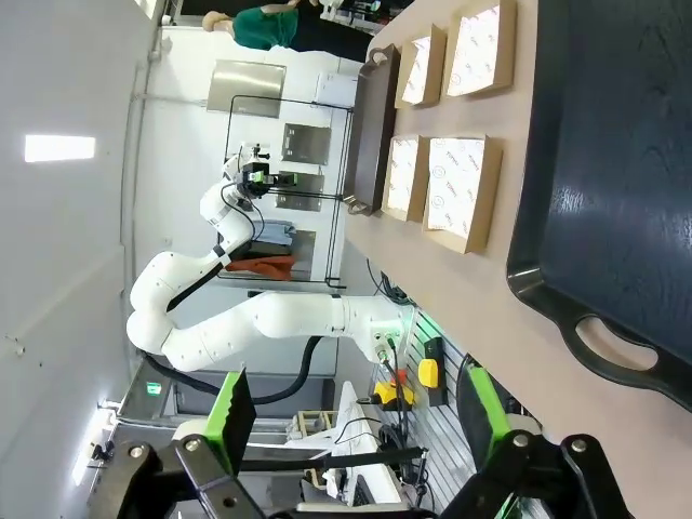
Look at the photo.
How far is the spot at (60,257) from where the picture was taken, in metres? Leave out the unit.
2.439

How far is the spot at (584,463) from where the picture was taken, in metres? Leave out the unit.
0.078

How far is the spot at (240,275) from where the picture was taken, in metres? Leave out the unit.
4.309

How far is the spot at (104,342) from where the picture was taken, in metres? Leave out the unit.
3.373

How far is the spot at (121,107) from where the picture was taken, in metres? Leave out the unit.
3.274

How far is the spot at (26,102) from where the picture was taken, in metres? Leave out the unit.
1.675

